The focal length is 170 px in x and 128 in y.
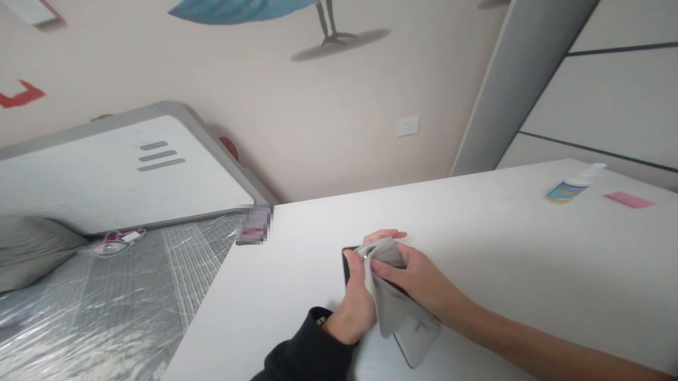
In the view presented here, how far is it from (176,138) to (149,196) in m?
0.465

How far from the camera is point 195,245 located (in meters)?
0.680

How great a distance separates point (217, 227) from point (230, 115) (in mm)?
711

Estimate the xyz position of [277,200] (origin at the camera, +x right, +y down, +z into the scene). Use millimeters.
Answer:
(-343, 77, 921)

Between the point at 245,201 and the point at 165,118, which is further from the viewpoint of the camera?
the point at 245,201

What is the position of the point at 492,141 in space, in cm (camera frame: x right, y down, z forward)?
(59.6, -25.4, 70.5)

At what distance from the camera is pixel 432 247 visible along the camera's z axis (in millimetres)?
328

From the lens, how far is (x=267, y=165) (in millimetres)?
863

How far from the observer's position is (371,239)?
0.234m

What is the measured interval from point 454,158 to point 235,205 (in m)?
1.116

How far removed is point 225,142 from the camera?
680mm

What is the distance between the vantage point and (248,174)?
71.9 cm

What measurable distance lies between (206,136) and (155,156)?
0.232m

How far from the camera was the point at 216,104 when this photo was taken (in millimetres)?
767

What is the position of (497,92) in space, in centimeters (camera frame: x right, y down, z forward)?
(53.4, -43.8, 61.6)

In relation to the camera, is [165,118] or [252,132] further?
[252,132]

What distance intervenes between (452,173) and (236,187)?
1.079 meters

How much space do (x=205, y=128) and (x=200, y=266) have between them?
65.3 centimetres

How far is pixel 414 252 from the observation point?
22.5cm

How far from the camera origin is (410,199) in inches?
16.58
